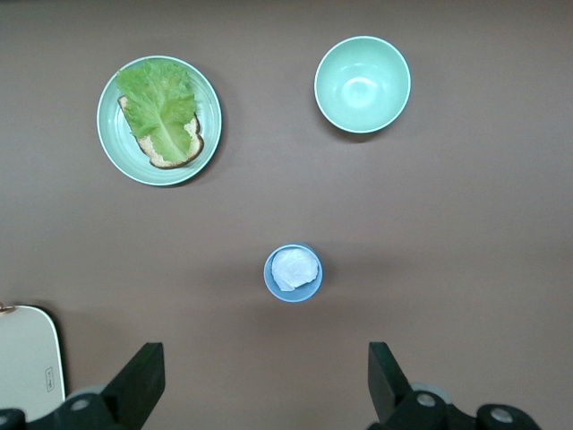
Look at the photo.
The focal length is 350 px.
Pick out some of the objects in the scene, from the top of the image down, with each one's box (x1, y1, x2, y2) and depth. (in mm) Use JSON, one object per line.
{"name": "mint green bowl", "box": [314, 36, 411, 133], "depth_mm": 530}
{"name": "light green plate", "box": [97, 56, 222, 186], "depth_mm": 559}
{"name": "green lettuce leaf", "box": [116, 59, 196, 161], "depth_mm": 529}
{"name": "bread slice", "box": [118, 96, 204, 169], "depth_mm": 548}
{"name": "small blue bowl", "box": [263, 243, 322, 303], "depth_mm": 499}
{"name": "white crumpled paper", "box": [271, 248, 318, 291], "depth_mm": 510}
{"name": "white cutting board", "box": [0, 305, 65, 422], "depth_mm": 583}

